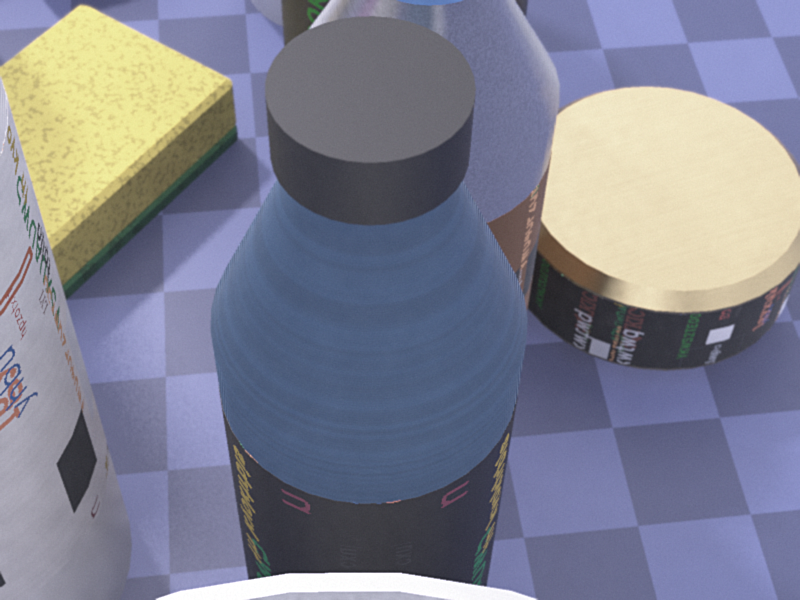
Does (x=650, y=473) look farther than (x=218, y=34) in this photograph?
No

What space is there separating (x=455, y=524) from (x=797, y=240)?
0.531ft

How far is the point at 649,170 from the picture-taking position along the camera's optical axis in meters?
0.376

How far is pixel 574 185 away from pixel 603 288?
0.114ft

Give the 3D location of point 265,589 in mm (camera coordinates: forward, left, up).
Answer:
(209, 21, -45)

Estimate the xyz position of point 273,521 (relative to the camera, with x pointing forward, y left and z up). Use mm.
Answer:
(247, 23, -41)

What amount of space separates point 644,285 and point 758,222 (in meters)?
0.041

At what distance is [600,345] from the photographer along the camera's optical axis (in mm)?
369

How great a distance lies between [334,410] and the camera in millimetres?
213

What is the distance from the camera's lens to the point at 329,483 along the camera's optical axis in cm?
22.6

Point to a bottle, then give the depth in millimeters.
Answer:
[369,319], 204 millimeters

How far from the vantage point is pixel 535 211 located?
11.90 inches

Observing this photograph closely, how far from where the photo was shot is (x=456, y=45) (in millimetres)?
262

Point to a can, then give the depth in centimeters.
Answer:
(664,229), 36.3 centimeters

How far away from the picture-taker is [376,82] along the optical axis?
0.625ft

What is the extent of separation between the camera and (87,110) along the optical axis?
1.308ft

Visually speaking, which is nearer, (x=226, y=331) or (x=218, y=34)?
(x=226, y=331)

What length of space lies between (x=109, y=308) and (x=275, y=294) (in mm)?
189

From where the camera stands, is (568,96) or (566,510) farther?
(568,96)
